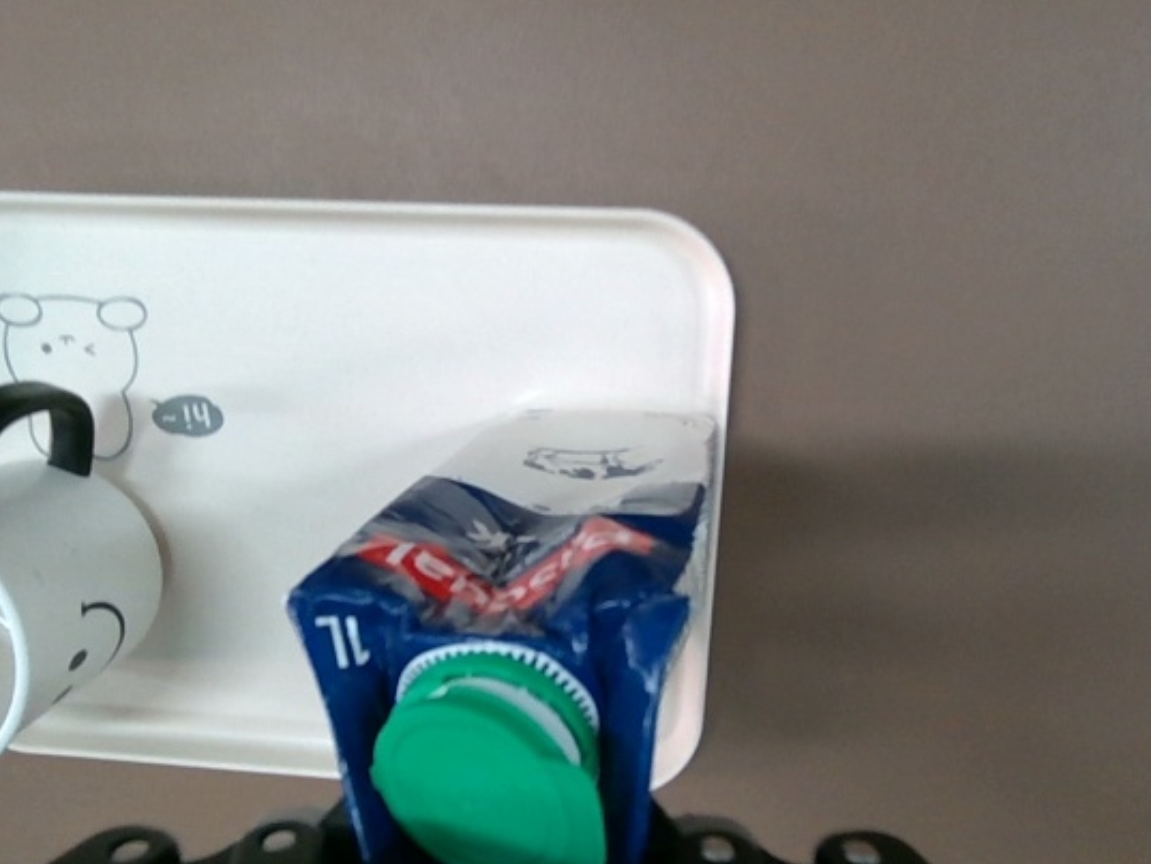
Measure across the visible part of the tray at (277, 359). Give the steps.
Actual span ≈ 22.3 cm
Opposite edges: (299, 772), (315, 202)
Span in the image = √((315 − 299)² + (772 − 202)²) = 570 px
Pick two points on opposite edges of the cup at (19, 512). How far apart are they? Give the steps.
Actual span ≈ 11.2 cm
Opposite edges: (19, 384), (19, 732)
Span in the image = 732 − 384 = 348 px
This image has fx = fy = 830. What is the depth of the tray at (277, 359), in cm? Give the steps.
Distance from the camera = focal length × actual span ÷ span in the image = 830 × 22.3 ÷ 570 = 32.5 cm
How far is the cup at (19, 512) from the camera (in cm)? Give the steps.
Distance from the camera = focal length × actual span ÷ span in the image = 830 × 11.2 ÷ 348 = 26.7 cm
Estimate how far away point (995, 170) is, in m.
0.28
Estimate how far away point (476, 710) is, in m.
0.10
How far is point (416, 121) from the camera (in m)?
0.29
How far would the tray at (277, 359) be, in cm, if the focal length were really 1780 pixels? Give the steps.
Distance from the camera = focal length × actual span ÷ span in the image = 1780 × 22.3 ÷ 570 = 69.6 cm
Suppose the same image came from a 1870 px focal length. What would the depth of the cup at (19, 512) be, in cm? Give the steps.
Distance from the camera = focal length × actual span ÷ span in the image = 1870 × 11.2 ÷ 348 = 60.2 cm
